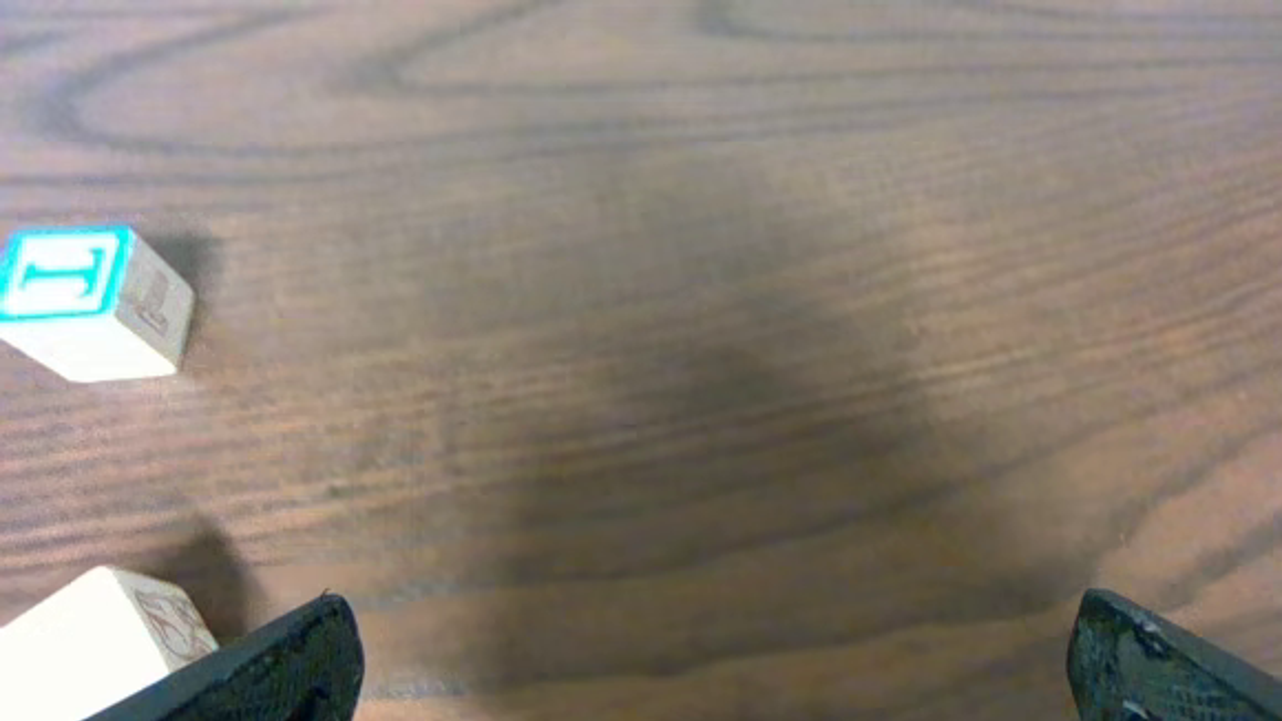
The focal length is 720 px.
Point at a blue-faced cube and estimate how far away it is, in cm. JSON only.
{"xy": [96, 299], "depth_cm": 18.2}
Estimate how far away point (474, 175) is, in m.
0.247
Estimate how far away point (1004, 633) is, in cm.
19.1
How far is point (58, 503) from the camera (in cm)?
18.9
